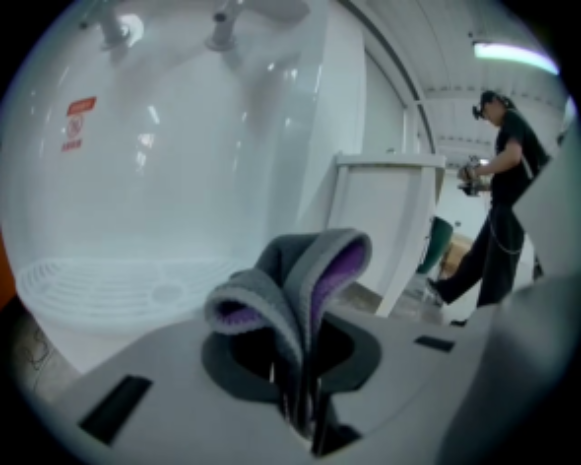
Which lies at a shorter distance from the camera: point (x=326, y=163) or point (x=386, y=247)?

Point (x=386, y=247) is nearer the lens.

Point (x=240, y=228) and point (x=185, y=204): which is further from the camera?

Point (x=240, y=228) is further.

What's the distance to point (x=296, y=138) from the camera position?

Its depth is about 0.522 meters.

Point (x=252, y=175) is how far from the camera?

0.474 meters from the camera.

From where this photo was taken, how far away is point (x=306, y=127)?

Roughly 0.531 meters from the viewpoint.

